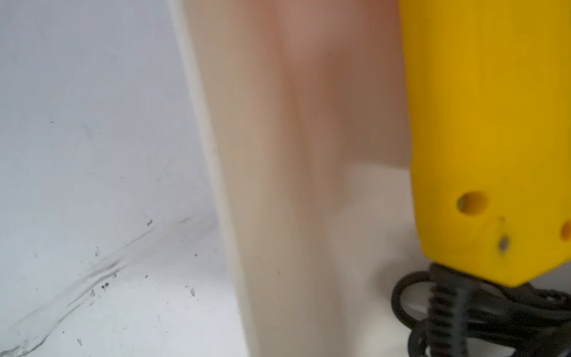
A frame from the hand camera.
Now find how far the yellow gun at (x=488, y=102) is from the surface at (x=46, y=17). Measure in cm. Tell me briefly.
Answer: distance from the surface at (x=46, y=17) to the yellow gun at (x=488, y=102) is roughly 16.7 cm
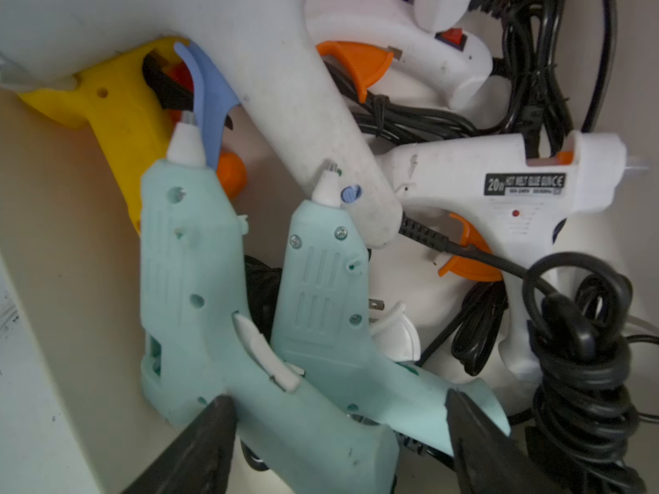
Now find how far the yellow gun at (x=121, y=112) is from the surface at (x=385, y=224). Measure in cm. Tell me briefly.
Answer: distance from the surface at (x=385, y=224) to the yellow gun at (x=121, y=112) is roughly 12.0 cm
